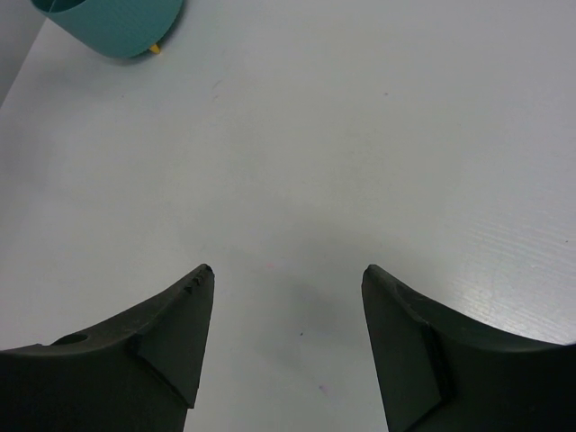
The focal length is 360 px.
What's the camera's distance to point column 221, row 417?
29.8 cm
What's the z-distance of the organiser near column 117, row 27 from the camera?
36.5 cm
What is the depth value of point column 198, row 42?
40.0 cm
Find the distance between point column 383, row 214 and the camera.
28.7 cm
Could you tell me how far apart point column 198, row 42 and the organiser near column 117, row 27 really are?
8.3 cm
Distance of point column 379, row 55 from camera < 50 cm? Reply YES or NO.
YES
